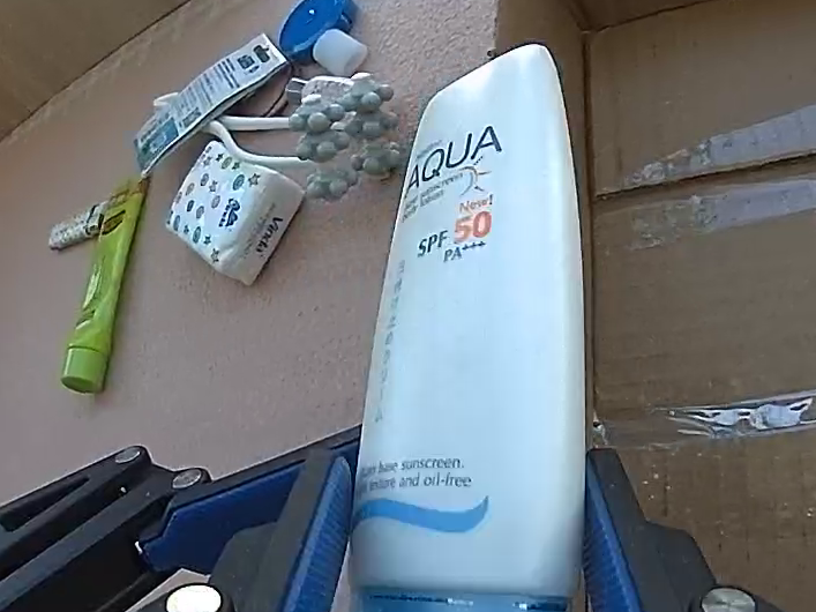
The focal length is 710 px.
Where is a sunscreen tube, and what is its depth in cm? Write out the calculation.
Location: (471, 337)
Endpoints: (367, 385), (585, 396)
Apparent span = sqrt((585 - 367)**2 + (396 - 385)**2) = 218 px
Real span ~ 3.8 cm
Depth = focal length * real span / apparent span = 710 * 3.8 / 218 = 12.4 cm
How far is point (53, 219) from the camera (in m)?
0.535
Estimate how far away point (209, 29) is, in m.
0.490
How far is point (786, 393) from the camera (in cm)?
19.0
